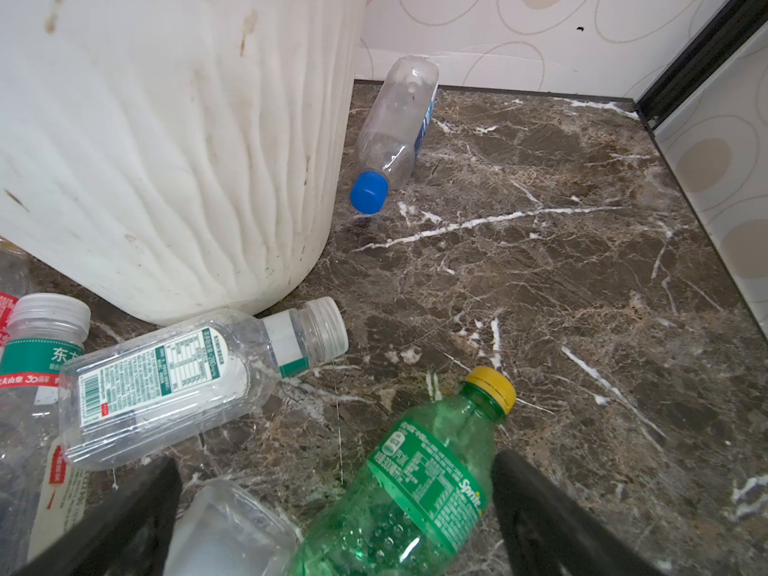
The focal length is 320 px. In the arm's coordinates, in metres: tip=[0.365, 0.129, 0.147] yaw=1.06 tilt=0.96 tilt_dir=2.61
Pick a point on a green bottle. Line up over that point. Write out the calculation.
Green bottle: pixel (395, 530)
Going straight down, the gripper lands at: (327, 471)
Gap right in the image ≈ 0.032 m
Gap up in the image ≈ -0.023 m
Image right, in the arm's axes = (cos(yaw), sin(yaw)) = (cos(1.06), sin(1.06)) = (0.489, 0.872)
Image up, in the arm's axes = (-sin(yaw), cos(yaw)) = (-0.872, 0.489)
Move = gap right × image right + gap up × image up = 0.032 × (0.489, 0.872) + (-0.023) × (-0.872, 0.489) = (0.036, 0.017) m
New position = tip + move = (0.365, 0.129) + (0.036, 0.017) = (0.401, 0.146) m
Distance to move = √(0.036² + 0.017²) = 0.040 m
Already lined up (within 0.02 m)? 0.040 ≥ 0.02, so no
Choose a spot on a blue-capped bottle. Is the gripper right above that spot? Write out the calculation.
Blue-capped bottle: pixel (392, 135)
Going straight down, the gripper lands at: (327, 471)
Gap right in the image ≈ 0.053 m
Gap up in the image ≈ 0.236 m
Image right, in the arm's axes = (cos(yaw), sin(yaw)) = (cos(1.06), sin(1.06)) = (0.489, 0.872)
Image up, in the arm's axes = (-sin(yaw), cos(yaw)) = (-0.872, 0.489)
Move = gap right × image right + gap up × image up = 0.053 × (0.489, 0.872) + 0.236 × (-0.872, 0.489) = (-0.180, 0.162) m
New position = tip + move = (0.365, 0.129) + (-0.180, 0.162) = (0.185, 0.291) m
Distance to move = √((-0.180)² + 0.162²) = 0.242 m
Lined up (within 0.02 m)? 0.242 ≥ 0.02, so no
